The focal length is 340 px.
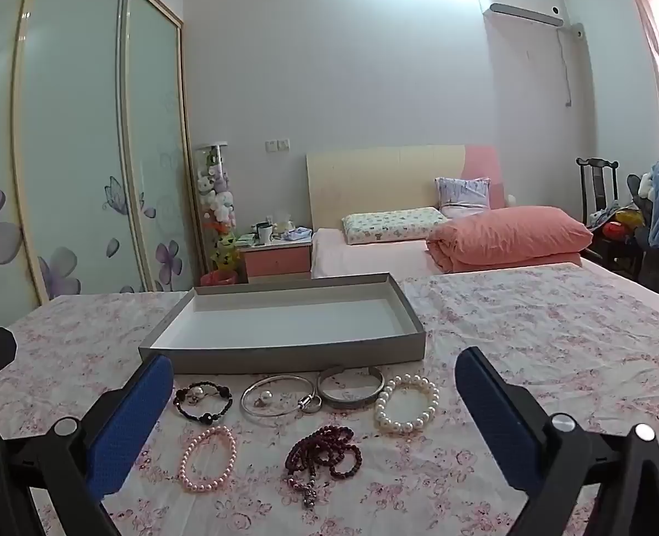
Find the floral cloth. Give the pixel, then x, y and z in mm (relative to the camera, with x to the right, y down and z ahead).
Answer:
(563, 338), at (289, 89, 342)

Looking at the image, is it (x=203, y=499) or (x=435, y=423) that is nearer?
(x=203, y=499)

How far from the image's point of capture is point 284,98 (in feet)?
7.344

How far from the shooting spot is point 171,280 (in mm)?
1974

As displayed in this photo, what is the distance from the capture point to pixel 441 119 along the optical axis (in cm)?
229.3

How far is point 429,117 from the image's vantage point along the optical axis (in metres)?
2.289

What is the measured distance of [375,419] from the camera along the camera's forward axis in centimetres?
27.5

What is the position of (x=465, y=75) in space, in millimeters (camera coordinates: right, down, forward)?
(1079, -1479, 2191)

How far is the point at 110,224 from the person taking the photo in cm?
137.9

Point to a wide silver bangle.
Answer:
(351, 384)

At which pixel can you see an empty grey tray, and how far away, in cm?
[282,353], 34.2 cm

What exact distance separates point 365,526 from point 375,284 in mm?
396

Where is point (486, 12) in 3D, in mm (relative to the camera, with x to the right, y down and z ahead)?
(1341, -2085, 2007)

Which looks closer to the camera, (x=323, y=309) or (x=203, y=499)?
(x=203, y=499)

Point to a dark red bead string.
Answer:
(324, 456)

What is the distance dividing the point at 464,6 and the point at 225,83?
6.728 ft

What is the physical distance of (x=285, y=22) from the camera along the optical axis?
2062 mm

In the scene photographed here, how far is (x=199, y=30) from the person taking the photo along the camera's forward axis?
2.042 metres

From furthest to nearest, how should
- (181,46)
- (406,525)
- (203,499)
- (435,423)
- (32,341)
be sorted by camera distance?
(181,46)
(32,341)
(435,423)
(203,499)
(406,525)

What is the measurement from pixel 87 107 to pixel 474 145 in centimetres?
250.0

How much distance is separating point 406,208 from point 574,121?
6.225ft
